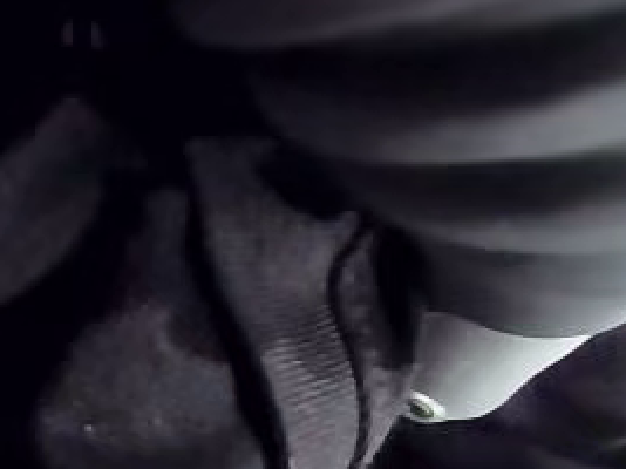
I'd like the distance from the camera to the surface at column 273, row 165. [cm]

7.6 cm.

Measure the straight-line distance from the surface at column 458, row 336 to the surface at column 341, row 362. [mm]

18 mm.

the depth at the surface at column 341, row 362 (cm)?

7.3 cm.

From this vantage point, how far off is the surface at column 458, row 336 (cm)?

8.5 cm.

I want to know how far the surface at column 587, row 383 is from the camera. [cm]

12.2 cm.

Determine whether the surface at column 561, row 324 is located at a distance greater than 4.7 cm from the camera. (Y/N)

Y.

